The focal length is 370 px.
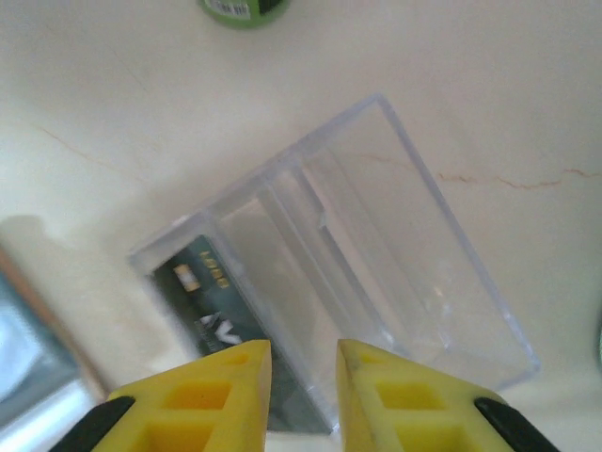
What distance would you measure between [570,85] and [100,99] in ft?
0.735

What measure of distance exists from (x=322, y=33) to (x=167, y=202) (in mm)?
107

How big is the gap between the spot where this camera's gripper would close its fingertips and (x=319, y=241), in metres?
0.086

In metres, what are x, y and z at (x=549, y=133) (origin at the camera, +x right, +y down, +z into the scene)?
(0.122, -0.045, 0.178)

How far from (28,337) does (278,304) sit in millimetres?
109

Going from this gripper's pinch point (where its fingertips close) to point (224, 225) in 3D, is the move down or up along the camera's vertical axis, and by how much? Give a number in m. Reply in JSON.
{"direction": "up", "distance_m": 0.034}

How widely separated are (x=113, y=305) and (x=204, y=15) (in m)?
0.142

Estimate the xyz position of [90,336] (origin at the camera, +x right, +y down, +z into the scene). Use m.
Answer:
(-0.098, 0.052, 0.173)

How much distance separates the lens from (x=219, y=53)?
17.1 centimetres

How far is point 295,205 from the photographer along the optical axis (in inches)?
6.87

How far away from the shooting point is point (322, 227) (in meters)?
0.175

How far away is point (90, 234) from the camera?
0.562 feet

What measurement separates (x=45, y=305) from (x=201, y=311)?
0.276 feet

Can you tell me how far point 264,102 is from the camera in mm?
172

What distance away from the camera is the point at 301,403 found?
13.3 cm

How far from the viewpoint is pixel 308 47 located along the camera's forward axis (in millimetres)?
173

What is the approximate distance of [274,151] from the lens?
6.83 inches

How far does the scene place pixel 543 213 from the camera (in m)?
0.179

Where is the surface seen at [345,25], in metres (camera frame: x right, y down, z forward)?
(0.022, -0.094, 0.173)

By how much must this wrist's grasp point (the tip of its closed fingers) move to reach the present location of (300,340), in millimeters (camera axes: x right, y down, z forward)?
(-1, 21, 83)

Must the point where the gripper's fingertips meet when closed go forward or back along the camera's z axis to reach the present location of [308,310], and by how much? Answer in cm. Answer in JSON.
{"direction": "forward", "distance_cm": 8.2}

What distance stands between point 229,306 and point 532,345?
15.1cm
